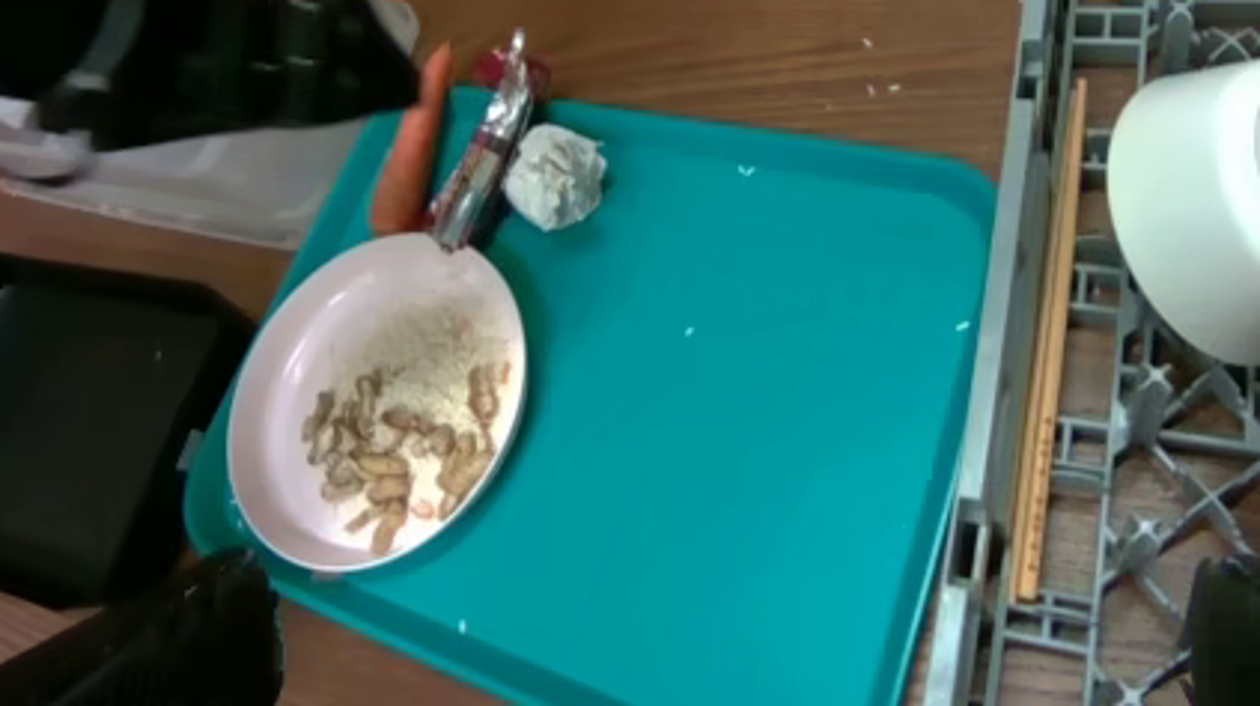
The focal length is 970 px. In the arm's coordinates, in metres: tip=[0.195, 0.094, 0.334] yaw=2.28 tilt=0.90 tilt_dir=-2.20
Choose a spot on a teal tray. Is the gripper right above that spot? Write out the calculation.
Teal tray: at (671, 585)
Going straight down, the gripper lands at: (952, 669)
Gap right in the picture ≈ -0.132 m
Gap up in the picture ≈ 0.040 m
Picture right, in the arm's axes = (cos(yaw), sin(yaw)) = (cos(2.28), sin(2.28)) = (-0.651, 0.759)
Picture up, in the arm's axes = (-sin(yaw), cos(yaw)) = (-0.759, -0.651)
Move = gap right * picture right + gap up * picture up = -0.132 * (-0.651, 0.759) + 0.040 * (-0.759, -0.651) = (0.056, -0.126) m
Target = tip + move = (0.195, 0.094) + (0.056, -0.126) = (0.251, -0.032) m
Length of the move = sqrt(0.056^2 + (-0.126)^2) = 0.138 m
Lined up (within 0.02 m)? 0.138 >= 0.02, so no
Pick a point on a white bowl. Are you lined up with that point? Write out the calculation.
White bowl: at (1255, 165)
Going straight down, the gripper lands at: (952, 669)
Gap right in the picture ≈ 0.116 m
Gap up in the picture ≈ 0.156 m
Picture right, in the arm's axes = (cos(yaw), sin(yaw)) = (cos(2.28), sin(2.28)) = (-0.651, 0.759)
Picture up, in the arm's axes = (-sin(yaw), cos(yaw)) = (-0.759, -0.651)
Move = gap right * picture right + gap up * picture up = 0.116 * (-0.651, 0.759) + 0.156 * (-0.759, -0.651) = (-0.194, -0.014) m
Target = tip + move = (0.195, 0.094) + (-0.194, -0.014) = (0.001, 0.080) m
Length of the move = sqrt((-0.194)^2 + (-0.014)^2) = 0.195 m
Lined up (within 0.02 m)? 0.195 >= 0.02, so no
